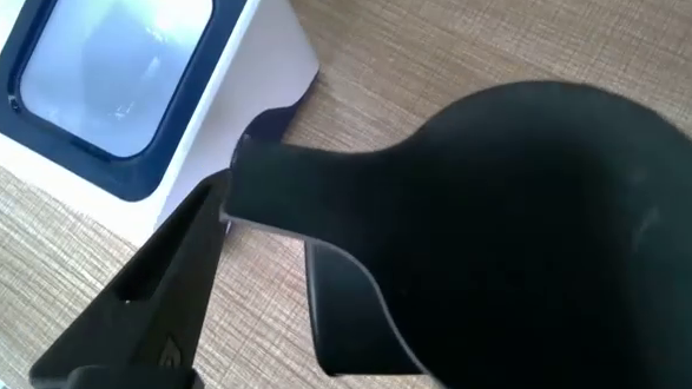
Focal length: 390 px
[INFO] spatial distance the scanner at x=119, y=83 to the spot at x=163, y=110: 2.1 cm
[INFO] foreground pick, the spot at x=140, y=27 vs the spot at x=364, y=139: the spot at x=140, y=27
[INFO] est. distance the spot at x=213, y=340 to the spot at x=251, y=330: 1.8 cm
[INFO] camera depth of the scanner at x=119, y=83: 12.9 cm
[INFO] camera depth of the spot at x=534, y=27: 17.2 cm
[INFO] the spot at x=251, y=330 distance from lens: 16.4 cm
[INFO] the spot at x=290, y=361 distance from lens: 15.8 cm
